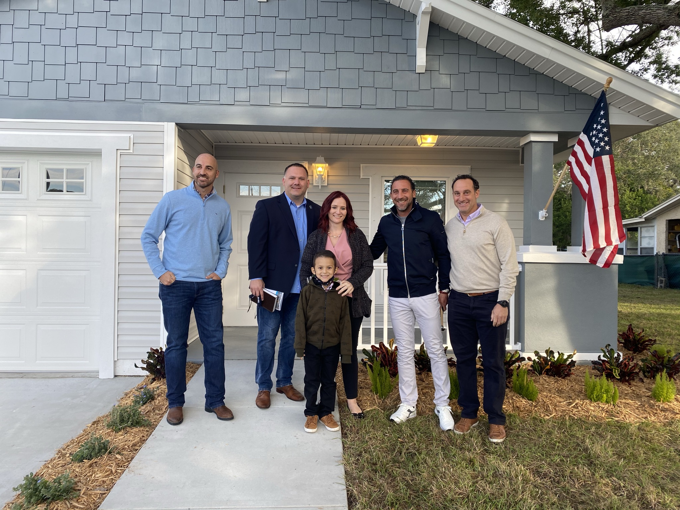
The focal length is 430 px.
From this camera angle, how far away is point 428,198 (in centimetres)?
632

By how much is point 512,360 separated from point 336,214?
231cm

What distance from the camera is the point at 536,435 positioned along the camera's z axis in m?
2.93

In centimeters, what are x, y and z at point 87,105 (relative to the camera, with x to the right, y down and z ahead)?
(-251, -149, 430)

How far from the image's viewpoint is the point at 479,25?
4.21 m

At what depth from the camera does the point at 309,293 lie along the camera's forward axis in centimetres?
281

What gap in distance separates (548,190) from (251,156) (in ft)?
12.6

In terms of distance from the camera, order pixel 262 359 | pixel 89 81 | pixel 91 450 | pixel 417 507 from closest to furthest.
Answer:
1. pixel 417 507
2. pixel 91 450
3. pixel 262 359
4. pixel 89 81

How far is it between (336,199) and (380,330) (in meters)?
3.48

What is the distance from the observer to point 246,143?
19.7 ft

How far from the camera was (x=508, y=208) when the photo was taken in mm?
6285

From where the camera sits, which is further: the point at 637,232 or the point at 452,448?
the point at 637,232

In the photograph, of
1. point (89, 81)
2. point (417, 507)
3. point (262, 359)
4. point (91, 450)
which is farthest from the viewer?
point (89, 81)

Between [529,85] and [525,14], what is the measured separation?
5.80 metres

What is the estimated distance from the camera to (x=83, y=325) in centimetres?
447

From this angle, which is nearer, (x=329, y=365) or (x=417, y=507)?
(x=417, y=507)

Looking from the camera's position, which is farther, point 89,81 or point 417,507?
point 89,81

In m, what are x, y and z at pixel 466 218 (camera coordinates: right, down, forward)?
(0.85, -0.25, 2.92)

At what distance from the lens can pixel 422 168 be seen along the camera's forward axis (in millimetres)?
6180

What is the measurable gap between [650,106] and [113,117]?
17.5 feet

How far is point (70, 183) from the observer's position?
4.46 metres

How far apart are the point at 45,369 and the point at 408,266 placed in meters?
3.95

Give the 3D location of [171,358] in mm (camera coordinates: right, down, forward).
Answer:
(-1170, 717, 3000)
